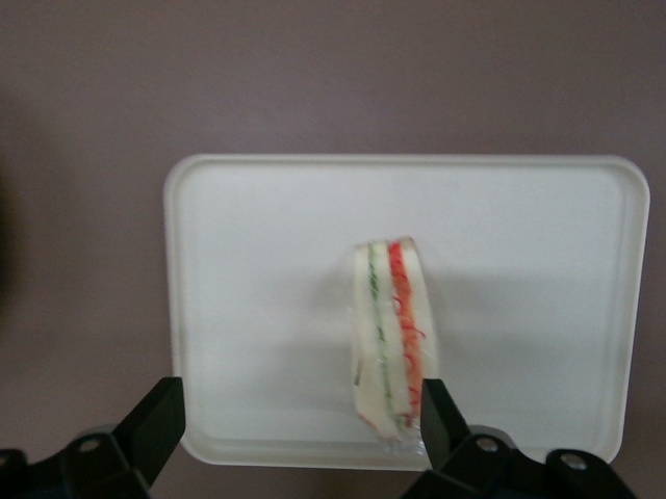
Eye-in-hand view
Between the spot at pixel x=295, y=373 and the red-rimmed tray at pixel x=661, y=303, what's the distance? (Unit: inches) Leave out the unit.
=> No red-rimmed tray in this image
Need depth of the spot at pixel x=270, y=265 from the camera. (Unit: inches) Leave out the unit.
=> 13.1
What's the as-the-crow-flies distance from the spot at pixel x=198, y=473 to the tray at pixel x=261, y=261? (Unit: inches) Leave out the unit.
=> 8.1
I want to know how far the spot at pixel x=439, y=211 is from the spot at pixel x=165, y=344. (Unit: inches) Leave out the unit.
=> 10.2
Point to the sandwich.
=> x=390, y=333
